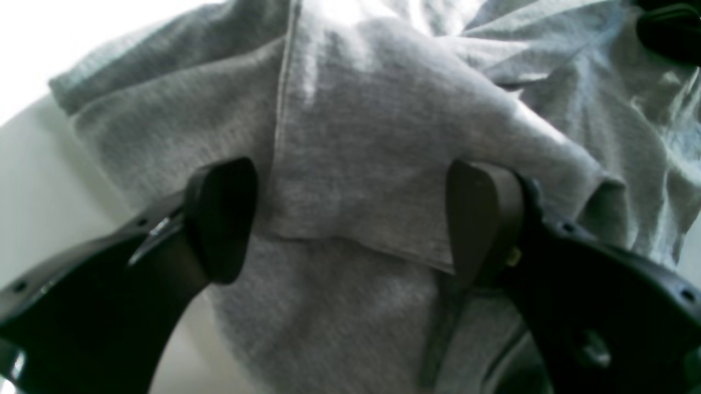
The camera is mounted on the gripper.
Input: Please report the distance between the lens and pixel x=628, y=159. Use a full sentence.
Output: The depth of pixel x=628, y=159 is 138 mm.
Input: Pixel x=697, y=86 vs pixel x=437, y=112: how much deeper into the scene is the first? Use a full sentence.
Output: Pixel x=697, y=86 is more remote from the camera than pixel x=437, y=112 by 46 mm.
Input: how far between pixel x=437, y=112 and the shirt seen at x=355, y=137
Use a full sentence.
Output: distance from pixel x=437, y=112 to the shirt seen at x=355, y=137 is roughly 30 mm
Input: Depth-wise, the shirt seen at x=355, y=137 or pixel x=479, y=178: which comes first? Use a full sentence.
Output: In the depth comparison of the shirt seen at x=355, y=137 and pixel x=479, y=178, the closer one is pixel x=479, y=178.
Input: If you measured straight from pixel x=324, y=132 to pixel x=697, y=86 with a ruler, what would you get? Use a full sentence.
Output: The straight-line distance between pixel x=324, y=132 and pixel x=697, y=86 is 199 mm.
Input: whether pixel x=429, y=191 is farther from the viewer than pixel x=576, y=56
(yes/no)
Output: no
